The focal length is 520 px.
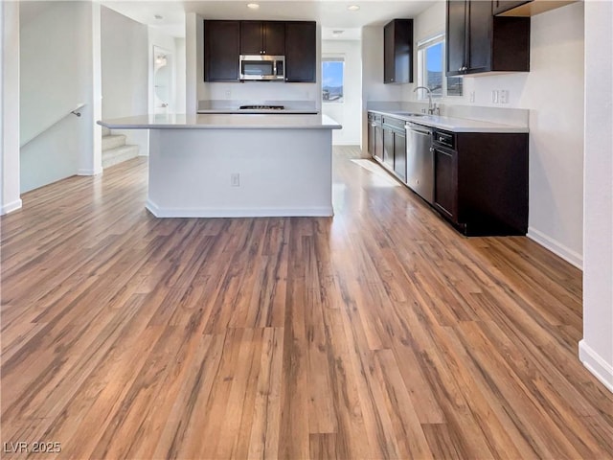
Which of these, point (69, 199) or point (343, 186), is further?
point (343, 186)

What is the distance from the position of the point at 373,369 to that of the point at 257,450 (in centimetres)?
65

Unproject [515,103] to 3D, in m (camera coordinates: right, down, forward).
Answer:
(1.73, -1.04, 4.32)

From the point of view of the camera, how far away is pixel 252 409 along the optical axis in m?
1.78

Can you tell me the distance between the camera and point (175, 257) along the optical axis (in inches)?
143

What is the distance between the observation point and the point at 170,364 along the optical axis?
6.85 feet

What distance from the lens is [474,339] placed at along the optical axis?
7.62 feet

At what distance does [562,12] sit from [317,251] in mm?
2334

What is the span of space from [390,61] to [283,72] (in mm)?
1761

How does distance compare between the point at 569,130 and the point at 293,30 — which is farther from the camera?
the point at 293,30

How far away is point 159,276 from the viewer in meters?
3.20

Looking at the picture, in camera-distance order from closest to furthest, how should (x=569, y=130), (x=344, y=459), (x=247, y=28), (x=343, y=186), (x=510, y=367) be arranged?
1. (x=344, y=459)
2. (x=510, y=367)
3. (x=569, y=130)
4. (x=343, y=186)
5. (x=247, y=28)

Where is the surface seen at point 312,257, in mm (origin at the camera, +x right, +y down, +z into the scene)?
(43, 190, 3633)

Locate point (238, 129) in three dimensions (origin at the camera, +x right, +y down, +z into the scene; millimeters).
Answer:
(-621, -920, 4805)

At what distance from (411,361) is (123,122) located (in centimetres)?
341

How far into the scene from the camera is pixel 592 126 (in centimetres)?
200

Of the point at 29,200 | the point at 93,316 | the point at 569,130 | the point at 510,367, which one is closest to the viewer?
the point at 510,367

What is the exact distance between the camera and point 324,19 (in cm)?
808

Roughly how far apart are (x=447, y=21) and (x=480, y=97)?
2.68 feet

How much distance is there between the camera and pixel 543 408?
1.77 m

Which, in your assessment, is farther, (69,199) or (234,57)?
(234,57)

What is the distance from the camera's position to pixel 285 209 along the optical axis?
16.2 feet

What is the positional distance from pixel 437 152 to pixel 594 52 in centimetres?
282
